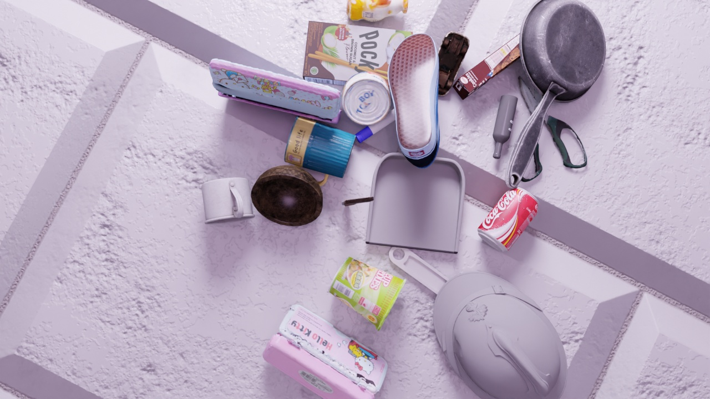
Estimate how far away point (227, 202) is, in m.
0.823
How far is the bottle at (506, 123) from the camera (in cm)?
90.9
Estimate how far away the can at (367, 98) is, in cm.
88.4
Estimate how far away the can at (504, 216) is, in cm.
88.4
